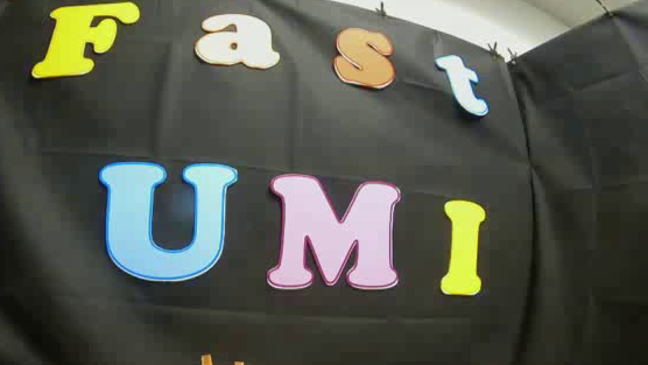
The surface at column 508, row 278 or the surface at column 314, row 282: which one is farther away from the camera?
surface at column 508, row 278
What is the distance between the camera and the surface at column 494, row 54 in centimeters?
152.1
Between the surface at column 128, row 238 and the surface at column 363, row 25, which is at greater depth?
surface at column 363, row 25
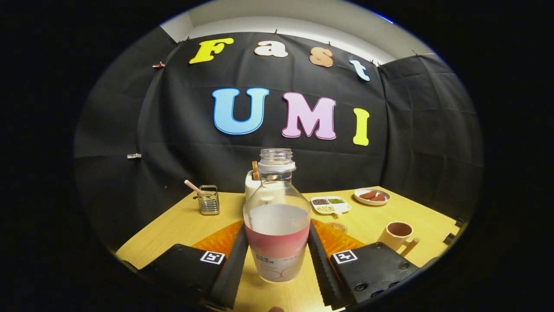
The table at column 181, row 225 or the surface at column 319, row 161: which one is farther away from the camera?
surface at column 319, row 161
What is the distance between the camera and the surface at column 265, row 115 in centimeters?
71.0
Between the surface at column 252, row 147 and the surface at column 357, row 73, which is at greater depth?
surface at column 357, row 73
